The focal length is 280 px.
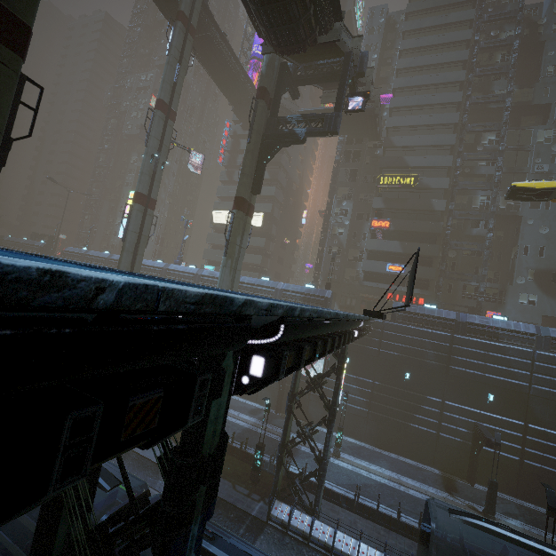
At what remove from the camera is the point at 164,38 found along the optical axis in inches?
2680

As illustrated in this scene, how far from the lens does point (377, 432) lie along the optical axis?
27380 millimetres

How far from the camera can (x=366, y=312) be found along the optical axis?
464 inches

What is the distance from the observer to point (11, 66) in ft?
29.3

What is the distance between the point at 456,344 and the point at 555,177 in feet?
89.9

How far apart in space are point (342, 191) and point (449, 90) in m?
18.9

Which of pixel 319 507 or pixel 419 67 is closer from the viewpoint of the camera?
pixel 319 507

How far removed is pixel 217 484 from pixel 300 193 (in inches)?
2319

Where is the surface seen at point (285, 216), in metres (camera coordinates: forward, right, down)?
(54.02, 1.42, -11.75)

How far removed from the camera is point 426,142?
38.3 metres

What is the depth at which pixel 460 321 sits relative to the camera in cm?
2659

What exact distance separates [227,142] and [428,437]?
54.0m

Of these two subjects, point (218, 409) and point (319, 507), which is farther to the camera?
point (319, 507)

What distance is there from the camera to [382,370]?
28.0 metres

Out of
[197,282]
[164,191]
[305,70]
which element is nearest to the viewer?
[305,70]

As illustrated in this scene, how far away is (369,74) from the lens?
29218 mm

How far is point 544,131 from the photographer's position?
3612cm

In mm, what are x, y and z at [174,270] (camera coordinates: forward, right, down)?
(39976, -14550, -1064)

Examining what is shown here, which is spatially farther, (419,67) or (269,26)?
(419,67)

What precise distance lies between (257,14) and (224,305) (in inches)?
866

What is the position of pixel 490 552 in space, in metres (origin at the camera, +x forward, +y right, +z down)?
(11.67, 8.72, 11.27)

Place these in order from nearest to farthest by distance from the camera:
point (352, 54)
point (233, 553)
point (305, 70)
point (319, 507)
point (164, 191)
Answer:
point (233, 553), point (319, 507), point (352, 54), point (305, 70), point (164, 191)

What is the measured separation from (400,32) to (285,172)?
27727mm
